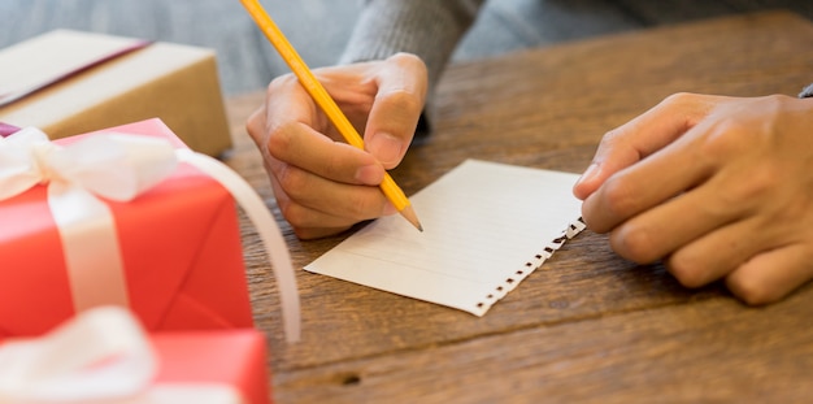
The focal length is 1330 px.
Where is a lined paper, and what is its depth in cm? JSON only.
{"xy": [464, 235], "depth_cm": 52.2}
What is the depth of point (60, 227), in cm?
41.8
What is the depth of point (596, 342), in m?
0.45
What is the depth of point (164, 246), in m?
0.43
